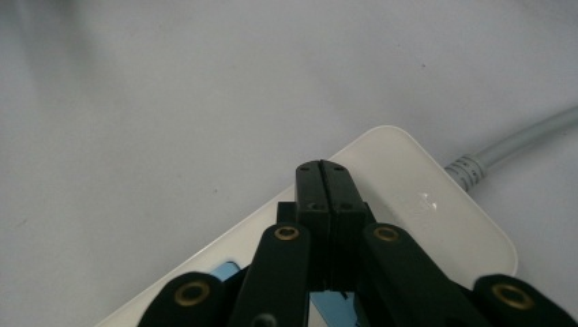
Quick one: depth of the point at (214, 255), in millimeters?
Roughly 111 millimeters from the viewpoint.

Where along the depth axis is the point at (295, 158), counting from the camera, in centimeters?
14.9 centimeters or so.

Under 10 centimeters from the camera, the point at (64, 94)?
no

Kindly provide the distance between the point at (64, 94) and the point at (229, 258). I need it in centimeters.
Best guess: 16.3 centimeters.

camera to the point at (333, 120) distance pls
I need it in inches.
Roughly 6.0 inches from the viewpoint.

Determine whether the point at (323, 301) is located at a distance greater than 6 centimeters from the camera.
yes

